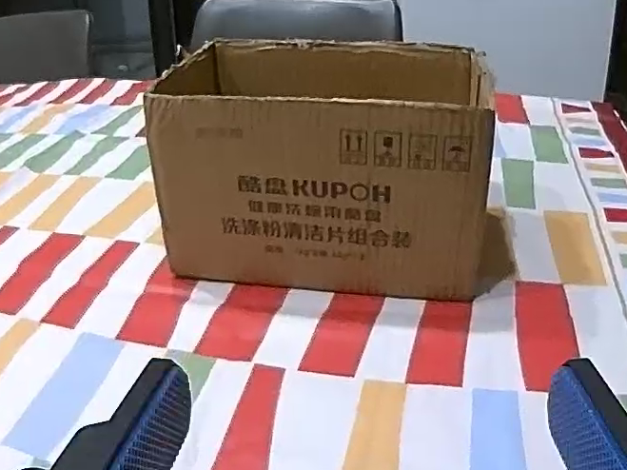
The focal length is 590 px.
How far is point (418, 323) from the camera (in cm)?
40.3
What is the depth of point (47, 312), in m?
0.40
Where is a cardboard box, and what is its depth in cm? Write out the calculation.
Position in the image: (304, 165)
Edges: (150, 152), (488, 175)
Size in pixels = sqrt((488 - 150)**2 + (175 - 152)**2) = 339 px
True size ~ 22.8 cm
Depth = focal length * true size / size in pixels = 590 * 22.8 / 339 = 39.7 cm
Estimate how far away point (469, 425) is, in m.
0.32
